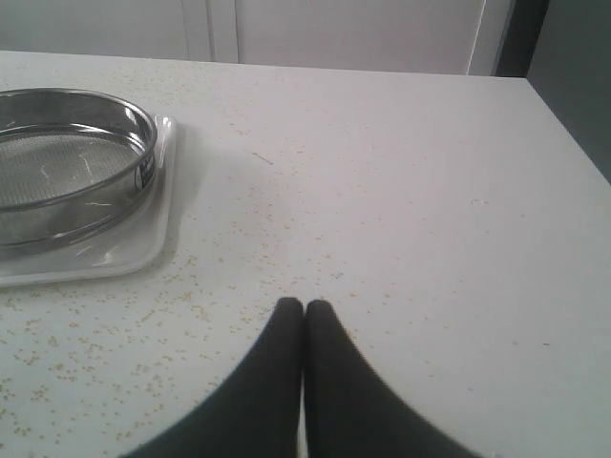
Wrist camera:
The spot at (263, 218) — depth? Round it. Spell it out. forty-one centimetres
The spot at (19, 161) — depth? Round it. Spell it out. forty-five centimetres
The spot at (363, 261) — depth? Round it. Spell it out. thirty-seven centimetres
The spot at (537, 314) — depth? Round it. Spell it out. thirty-three centimetres
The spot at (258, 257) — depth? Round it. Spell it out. thirty-seven centimetres
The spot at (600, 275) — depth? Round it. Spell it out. thirty-six centimetres
